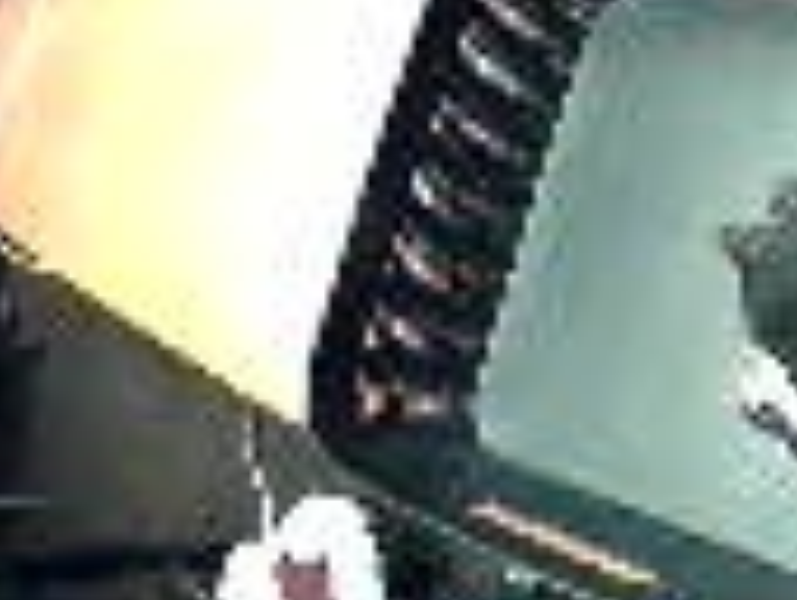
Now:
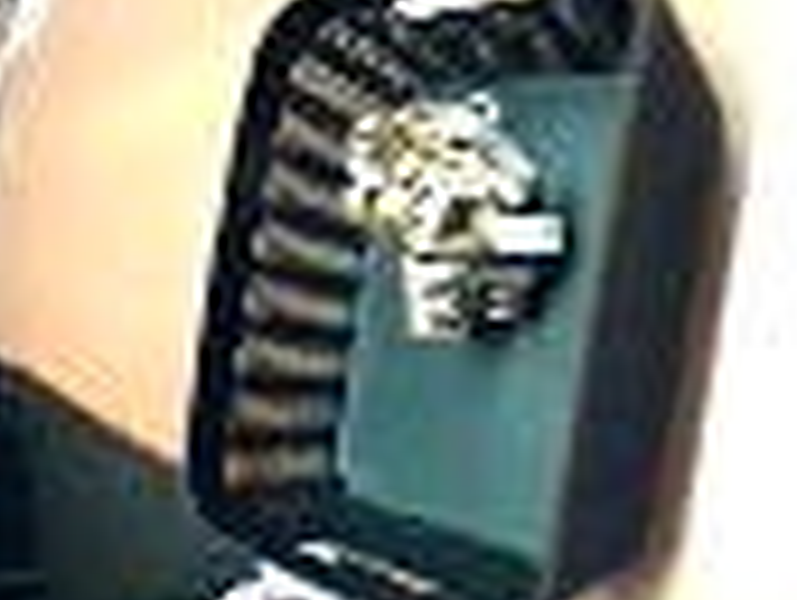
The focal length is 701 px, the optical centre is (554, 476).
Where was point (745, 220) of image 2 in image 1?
out of view
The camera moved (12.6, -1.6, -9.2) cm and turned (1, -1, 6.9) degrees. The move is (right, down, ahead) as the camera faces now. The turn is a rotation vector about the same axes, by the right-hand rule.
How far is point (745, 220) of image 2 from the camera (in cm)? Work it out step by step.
Same point in image 1: out of view, so can't triangulate
Estimated depth ≈ 40.1 cm
